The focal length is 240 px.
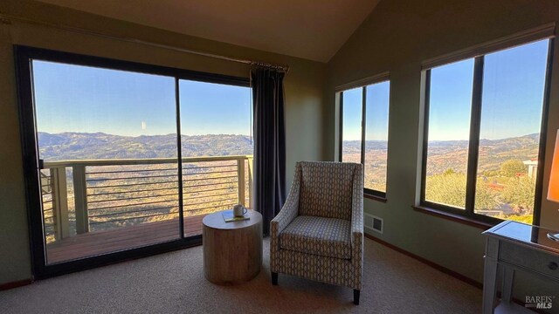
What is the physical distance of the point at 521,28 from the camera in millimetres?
1679

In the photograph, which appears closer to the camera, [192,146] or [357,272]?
[357,272]

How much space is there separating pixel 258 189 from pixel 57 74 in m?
2.23

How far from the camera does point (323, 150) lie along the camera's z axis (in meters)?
3.59

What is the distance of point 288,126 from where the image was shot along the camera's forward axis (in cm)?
324

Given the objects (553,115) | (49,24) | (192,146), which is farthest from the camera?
(192,146)

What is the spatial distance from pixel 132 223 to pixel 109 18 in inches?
83.7

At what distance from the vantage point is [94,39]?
2121 millimetres

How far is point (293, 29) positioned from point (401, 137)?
1.75 m

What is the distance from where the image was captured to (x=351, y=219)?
6.57 feet

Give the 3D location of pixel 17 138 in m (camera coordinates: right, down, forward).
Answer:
(-2.15, -0.15, 1.93)

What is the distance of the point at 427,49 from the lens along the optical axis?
225cm

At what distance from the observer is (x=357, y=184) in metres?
2.19

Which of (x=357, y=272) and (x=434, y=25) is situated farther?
(x=434, y=25)

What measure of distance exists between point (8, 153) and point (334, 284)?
283cm

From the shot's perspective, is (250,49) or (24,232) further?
(250,49)

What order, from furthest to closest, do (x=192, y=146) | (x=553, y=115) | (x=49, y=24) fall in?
1. (x=192, y=146)
2. (x=49, y=24)
3. (x=553, y=115)

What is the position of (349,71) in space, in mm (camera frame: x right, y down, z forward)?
(925, -1121, 3102)

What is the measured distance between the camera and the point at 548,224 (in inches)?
62.9

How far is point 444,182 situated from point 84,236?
367 centimetres

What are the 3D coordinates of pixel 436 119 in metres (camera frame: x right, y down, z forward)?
(1.54, -0.36, 2.31)

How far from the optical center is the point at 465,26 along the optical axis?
1964 mm

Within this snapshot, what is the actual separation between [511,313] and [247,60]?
316 cm
